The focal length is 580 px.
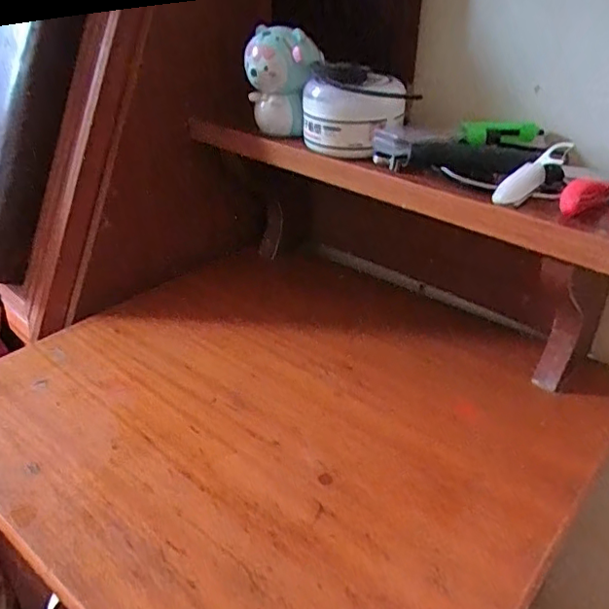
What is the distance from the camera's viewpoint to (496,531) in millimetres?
392

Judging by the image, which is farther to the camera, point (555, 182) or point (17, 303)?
point (17, 303)

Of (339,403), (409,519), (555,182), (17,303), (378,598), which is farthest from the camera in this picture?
(17,303)

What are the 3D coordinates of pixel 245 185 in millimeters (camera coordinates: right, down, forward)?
(-62, -126, 607)

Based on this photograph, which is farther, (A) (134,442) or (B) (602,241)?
(A) (134,442)

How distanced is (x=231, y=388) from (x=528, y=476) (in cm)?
25.3

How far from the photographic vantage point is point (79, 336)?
57.7cm

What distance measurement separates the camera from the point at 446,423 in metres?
0.49

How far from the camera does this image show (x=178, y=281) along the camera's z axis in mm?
725

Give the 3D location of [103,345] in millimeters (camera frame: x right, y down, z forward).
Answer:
(-198, 41, 567)

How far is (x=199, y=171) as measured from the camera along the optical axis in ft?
1.86

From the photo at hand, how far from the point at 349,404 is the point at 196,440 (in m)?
0.13

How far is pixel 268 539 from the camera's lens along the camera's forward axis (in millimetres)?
384

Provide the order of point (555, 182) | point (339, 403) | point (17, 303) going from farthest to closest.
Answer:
point (17, 303)
point (339, 403)
point (555, 182)

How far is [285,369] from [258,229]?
0.21 meters

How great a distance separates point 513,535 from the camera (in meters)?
0.39

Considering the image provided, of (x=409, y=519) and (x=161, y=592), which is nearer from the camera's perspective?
(x=161, y=592)

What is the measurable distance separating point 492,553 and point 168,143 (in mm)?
401

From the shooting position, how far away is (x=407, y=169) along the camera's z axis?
18.56 inches

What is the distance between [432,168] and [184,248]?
0.35 metres

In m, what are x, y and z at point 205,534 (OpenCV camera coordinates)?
(-0.066, 0.154, 0.388)

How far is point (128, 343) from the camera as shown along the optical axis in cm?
57.1

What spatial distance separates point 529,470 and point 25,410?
411 mm
